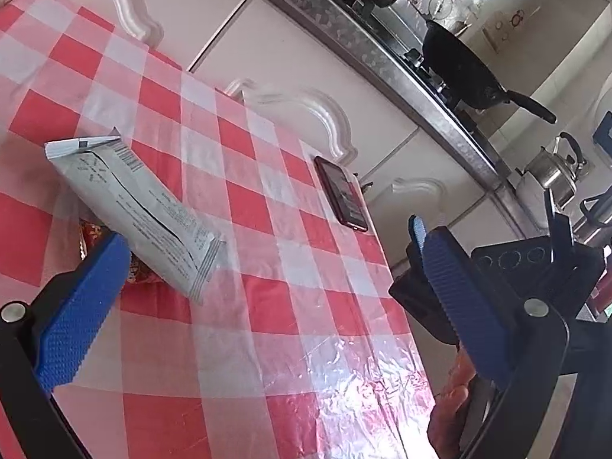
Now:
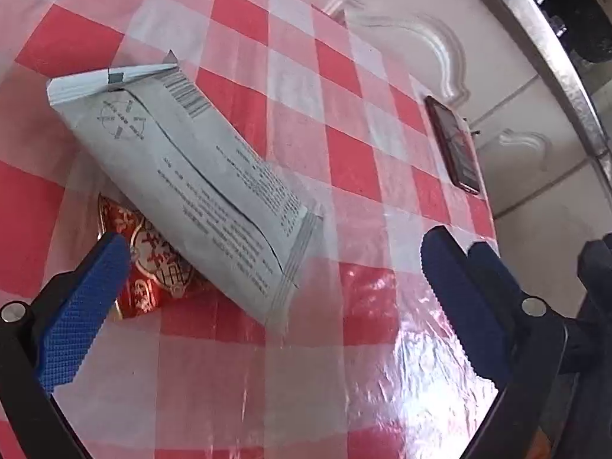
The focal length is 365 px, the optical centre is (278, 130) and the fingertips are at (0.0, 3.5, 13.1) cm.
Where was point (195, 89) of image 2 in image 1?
[132, 153]
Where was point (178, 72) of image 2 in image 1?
[120, 142]
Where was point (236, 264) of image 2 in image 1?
[167, 258]
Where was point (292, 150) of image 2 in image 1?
[201, 198]
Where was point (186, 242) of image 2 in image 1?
[136, 244]
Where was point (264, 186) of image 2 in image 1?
[182, 217]
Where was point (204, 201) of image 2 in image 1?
[145, 221]
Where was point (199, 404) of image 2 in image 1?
[150, 360]
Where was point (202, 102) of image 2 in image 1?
[138, 162]
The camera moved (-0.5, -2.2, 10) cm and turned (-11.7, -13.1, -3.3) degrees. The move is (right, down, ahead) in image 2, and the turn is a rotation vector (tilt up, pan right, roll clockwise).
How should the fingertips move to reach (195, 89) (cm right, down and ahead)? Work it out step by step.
Same point in image 1: (132, 153)
Lens distortion: too large to triangulate
Depth by eye ~ 20.1 cm
Right of the camera ~ -4.7 cm
Down from the camera ~ -2.4 cm
From the fingertips = (right, down, depth) - fingertips = (-4.7, -2.4, 20.1) - (0.0, 3.5, 13.1) = (-4.7, -5.9, 7.0) cm
Between the fingers? no
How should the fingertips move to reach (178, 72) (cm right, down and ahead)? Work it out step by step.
Same point in image 1: (120, 142)
Lens distortion: too large to triangulate
Depth by eye ~ 19.8 cm
Right of the camera ~ -5.7 cm
Down from the camera ~ -3.3 cm
From the fingertips = (right, down, depth) - fingertips = (-5.7, -3.3, 19.8) - (0.0, 3.5, 13.1) = (-5.7, -6.8, 6.7) cm
Between the fingers? no
